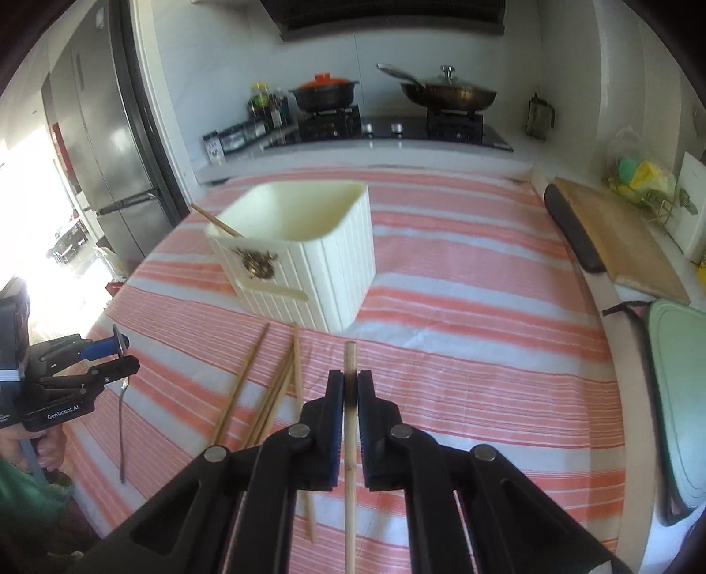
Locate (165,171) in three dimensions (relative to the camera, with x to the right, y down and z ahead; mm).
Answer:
(-617, -451, 676)

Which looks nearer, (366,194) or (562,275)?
(366,194)

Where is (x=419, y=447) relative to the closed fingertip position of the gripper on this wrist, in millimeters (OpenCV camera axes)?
(18, 3, -64)

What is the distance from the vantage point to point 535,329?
0.263 meters

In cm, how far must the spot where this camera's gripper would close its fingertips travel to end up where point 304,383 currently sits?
14.9

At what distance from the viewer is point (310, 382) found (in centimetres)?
26.6

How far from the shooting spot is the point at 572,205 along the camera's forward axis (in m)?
0.328

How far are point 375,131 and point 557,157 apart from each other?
0.578m

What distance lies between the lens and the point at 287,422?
238mm

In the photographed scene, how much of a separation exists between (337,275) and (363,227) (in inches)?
2.58

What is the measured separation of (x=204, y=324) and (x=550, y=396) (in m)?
0.428

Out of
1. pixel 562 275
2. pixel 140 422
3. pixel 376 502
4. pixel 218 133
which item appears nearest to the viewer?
pixel 376 502

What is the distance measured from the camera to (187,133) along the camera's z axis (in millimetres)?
655

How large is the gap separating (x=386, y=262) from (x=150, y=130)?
86.4 cm

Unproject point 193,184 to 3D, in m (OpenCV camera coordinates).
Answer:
(-0.534, -0.414, 0.757)

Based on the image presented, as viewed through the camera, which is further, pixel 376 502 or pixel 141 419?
pixel 141 419

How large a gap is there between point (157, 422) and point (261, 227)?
28.8 cm

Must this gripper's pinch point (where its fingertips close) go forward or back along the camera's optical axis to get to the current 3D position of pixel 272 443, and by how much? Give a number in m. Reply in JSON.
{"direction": "back", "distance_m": 0.061}

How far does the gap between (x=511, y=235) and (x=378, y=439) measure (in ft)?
1.414

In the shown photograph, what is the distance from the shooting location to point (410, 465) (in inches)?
2.37

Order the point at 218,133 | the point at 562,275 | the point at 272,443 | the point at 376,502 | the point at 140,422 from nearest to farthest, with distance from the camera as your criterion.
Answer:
1. the point at 272,443
2. the point at 376,502
3. the point at 140,422
4. the point at 562,275
5. the point at 218,133

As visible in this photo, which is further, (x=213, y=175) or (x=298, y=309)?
(x=213, y=175)

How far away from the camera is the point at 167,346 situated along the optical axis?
0.316 metres

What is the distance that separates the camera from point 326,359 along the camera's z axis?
0.281m

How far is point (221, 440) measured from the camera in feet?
0.742

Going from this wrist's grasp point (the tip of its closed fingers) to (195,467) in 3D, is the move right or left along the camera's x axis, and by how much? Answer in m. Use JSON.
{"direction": "left", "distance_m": 0.042}

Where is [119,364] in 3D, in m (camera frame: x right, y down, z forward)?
(-0.201, 0.052, 0.170)
